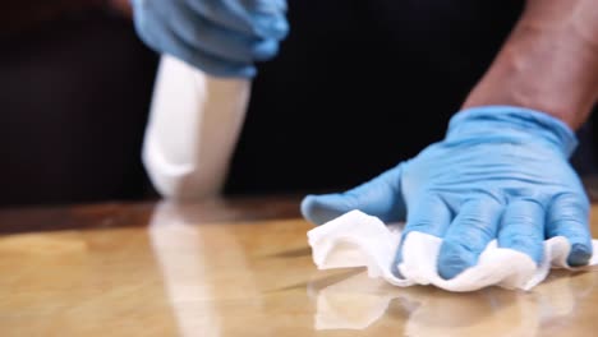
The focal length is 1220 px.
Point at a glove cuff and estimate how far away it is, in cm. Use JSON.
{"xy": [514, 121], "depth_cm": 74.8}
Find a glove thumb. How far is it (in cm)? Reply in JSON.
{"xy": [360, 199], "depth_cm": 73.4}
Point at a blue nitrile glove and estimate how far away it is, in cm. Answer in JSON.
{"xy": [481, 188], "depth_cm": 69.2}
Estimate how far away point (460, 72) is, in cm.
100.0
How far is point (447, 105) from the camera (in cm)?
103.2
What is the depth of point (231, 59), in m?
0.912
